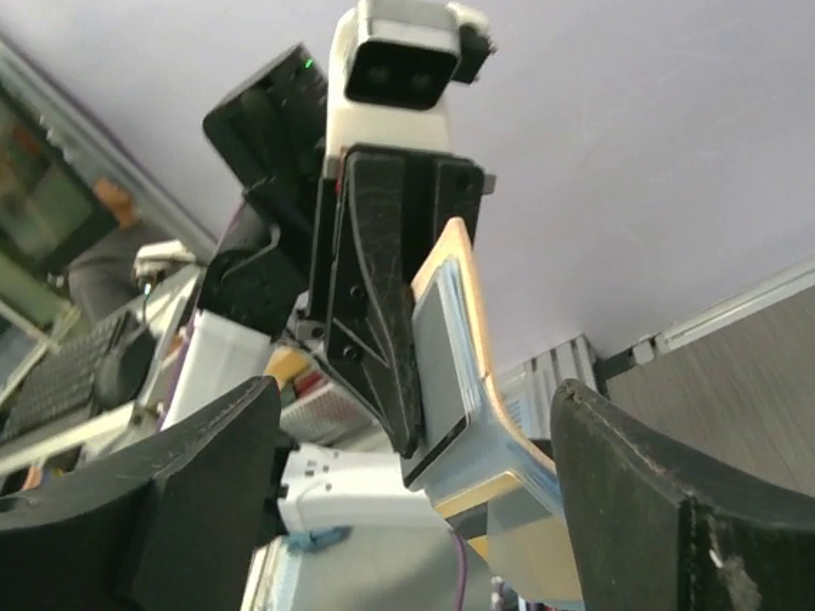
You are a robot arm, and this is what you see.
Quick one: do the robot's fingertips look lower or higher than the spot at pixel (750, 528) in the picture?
Higher

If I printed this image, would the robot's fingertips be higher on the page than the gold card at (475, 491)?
Yes

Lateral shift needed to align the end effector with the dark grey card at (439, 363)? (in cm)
Right by 0.9 centimetres

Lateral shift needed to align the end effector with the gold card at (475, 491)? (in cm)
Right by 2.1 centimetres

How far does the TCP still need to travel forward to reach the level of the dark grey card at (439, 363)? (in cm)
4.6 centimetres

